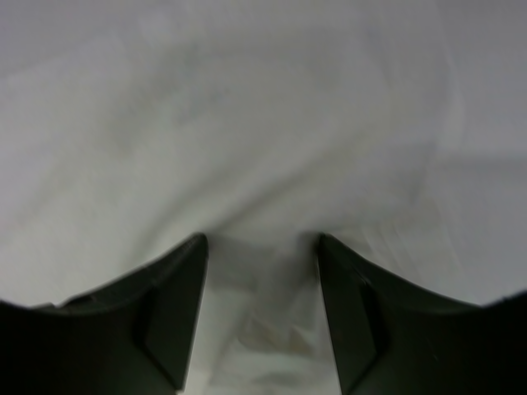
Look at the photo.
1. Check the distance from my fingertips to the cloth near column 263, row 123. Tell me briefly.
0.054m in a straight line.
